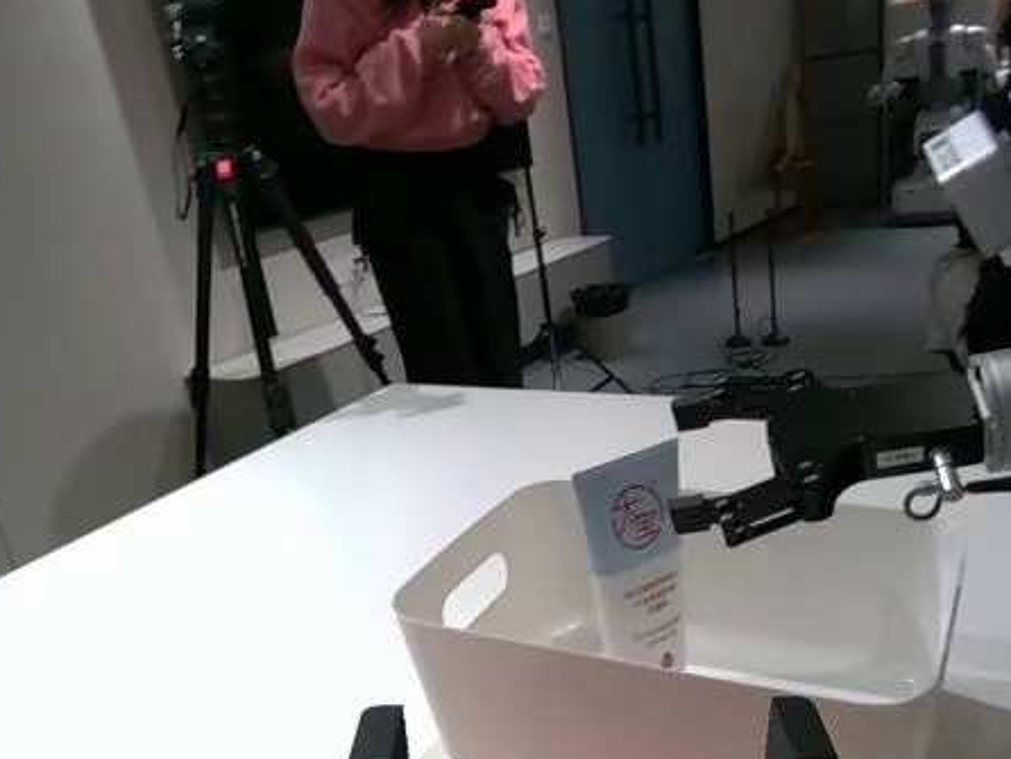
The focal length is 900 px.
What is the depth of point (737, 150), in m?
5.019
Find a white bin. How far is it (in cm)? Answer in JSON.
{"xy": [835, 612], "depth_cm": 59.5}
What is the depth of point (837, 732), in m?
0.402
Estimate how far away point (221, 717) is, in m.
0.637
